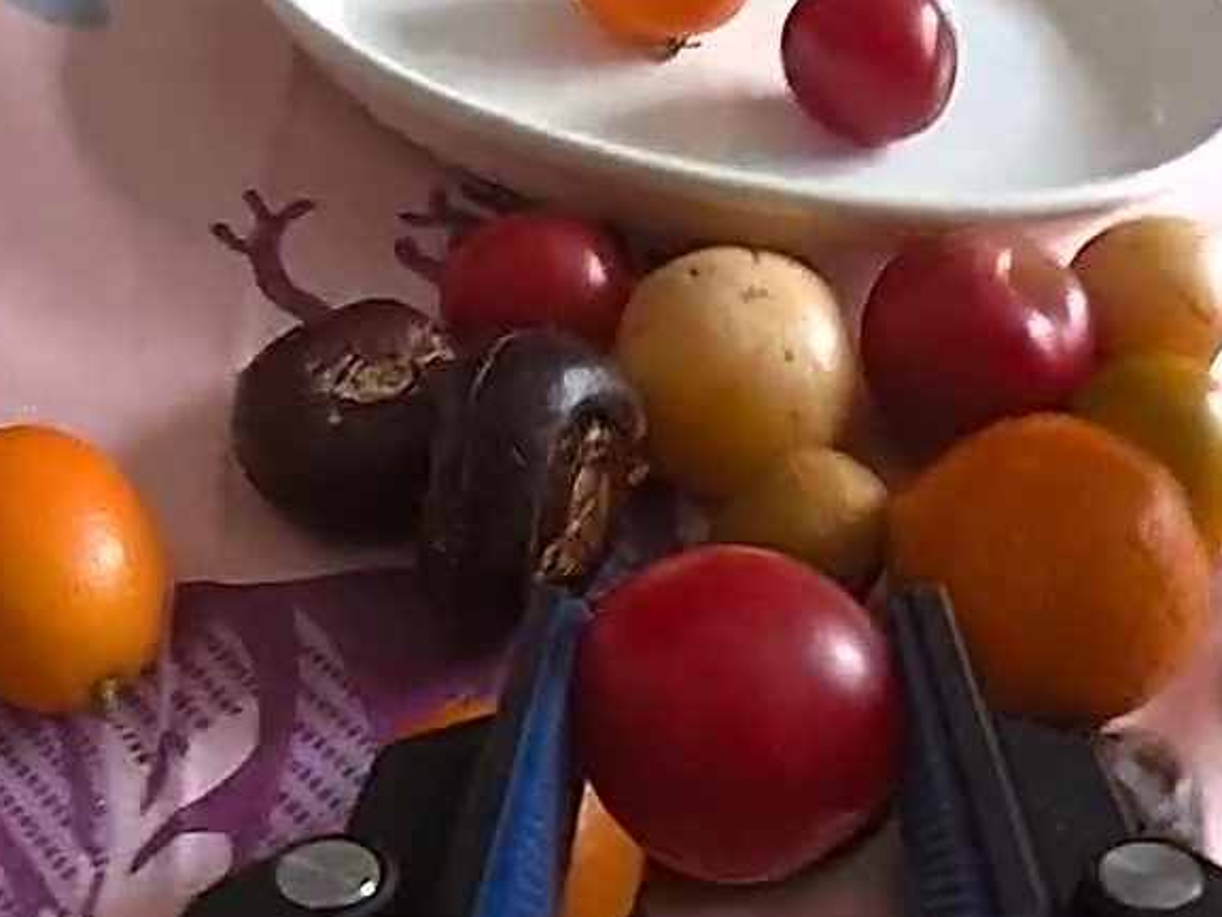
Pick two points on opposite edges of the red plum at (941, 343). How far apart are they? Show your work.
Real span ≈ 4.0 cm
Edges: (864, 374), (1082, 289)
Span in pixels = √((1082 − 864)² + (374 − 289)²) = 234 px
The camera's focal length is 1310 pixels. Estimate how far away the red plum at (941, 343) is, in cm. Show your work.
Distance = focal length × real span ÷ span in pixels = 1310 × 4.0 ÷ 234 = 22.4 cm
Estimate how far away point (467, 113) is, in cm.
22.6
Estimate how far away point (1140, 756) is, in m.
0.17
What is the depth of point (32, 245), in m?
0.23
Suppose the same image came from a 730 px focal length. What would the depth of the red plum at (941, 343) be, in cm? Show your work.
Distance = focal length × real span ÷ span in pixels = 730 × 4.0 ÷ 234 = 12.5 cm
